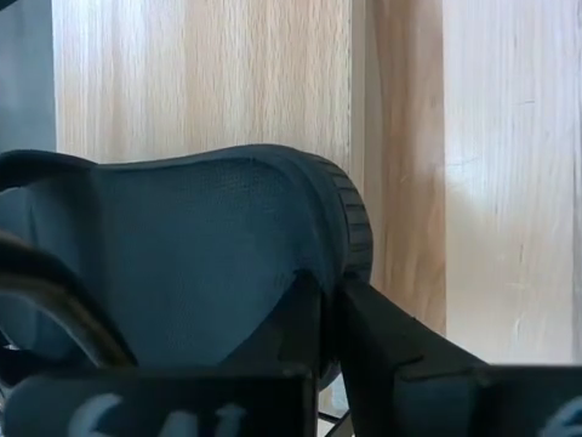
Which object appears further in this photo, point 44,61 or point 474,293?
point 44,61

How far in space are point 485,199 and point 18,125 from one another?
216.2 cm

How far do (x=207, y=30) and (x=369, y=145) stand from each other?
0.305 ft

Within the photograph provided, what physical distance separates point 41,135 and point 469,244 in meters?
1.967

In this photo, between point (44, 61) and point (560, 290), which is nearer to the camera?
point (560, 290)

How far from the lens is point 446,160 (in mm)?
158

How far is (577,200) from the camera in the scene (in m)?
0.135

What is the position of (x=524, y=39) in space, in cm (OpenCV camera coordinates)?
(8.5, -6.5, 14.1)

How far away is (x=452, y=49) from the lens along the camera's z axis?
0.154 m

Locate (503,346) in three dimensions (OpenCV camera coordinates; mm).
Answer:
(83, 50, 150)

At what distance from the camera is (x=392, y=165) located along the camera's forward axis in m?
0.170

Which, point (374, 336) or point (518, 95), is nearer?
point (374, 336)

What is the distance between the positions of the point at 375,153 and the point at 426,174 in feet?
0.079

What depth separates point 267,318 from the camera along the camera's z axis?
7.5 cm

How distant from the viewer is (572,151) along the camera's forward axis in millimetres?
135

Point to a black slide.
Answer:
(171,243)

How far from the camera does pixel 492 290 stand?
0.151 metres

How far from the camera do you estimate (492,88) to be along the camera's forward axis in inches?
5.80
